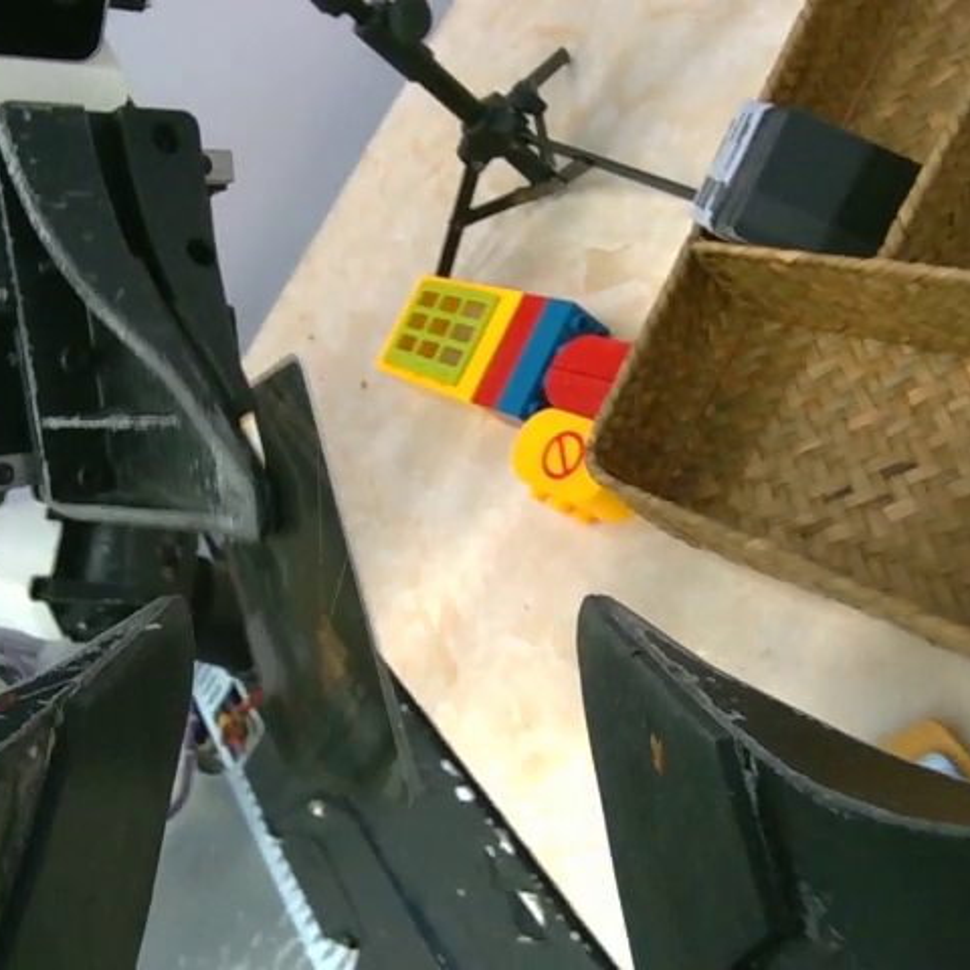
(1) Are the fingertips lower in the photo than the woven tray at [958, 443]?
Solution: Yes.
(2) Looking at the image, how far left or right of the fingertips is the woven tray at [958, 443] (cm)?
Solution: Close to 19.8 centimetres to the right.
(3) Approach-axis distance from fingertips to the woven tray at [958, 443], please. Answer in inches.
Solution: 5.1 inches ahead.
